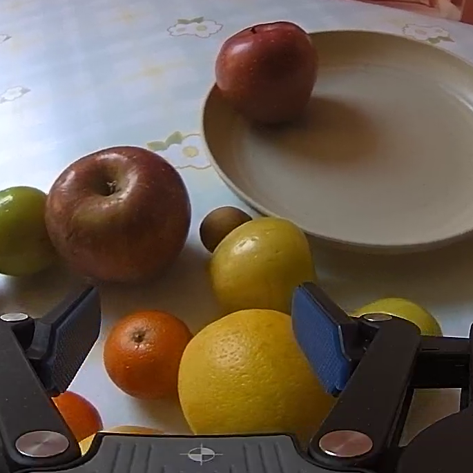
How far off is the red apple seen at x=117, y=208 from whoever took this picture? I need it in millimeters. 213
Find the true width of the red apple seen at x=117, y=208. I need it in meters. 0.065
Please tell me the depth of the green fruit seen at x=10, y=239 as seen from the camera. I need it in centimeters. 23.3
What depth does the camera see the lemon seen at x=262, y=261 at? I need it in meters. 0.201
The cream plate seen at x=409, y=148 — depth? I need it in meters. 0.289
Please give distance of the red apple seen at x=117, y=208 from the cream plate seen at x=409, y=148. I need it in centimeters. 17.9
